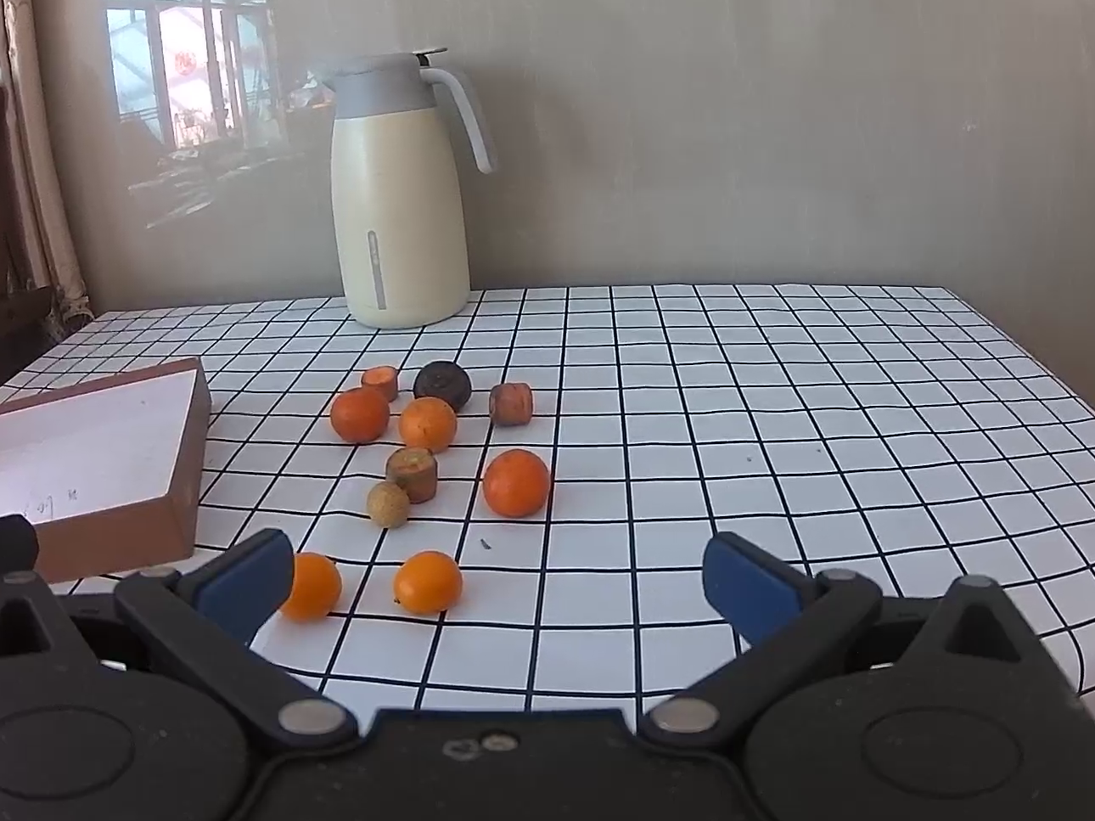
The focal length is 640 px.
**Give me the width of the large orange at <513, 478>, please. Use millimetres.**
The large orange at <513, 478>: about 37 mm.

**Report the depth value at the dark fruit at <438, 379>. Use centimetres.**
46.5 cm, roughly.

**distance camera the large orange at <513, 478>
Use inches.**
Approximately 13.7 in.

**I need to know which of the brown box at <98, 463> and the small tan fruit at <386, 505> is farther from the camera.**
The brown box.

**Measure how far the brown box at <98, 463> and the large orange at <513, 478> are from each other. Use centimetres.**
approx 33.7 cm

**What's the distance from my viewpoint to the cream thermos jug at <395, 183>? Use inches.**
I'd estimate 22.2 in.

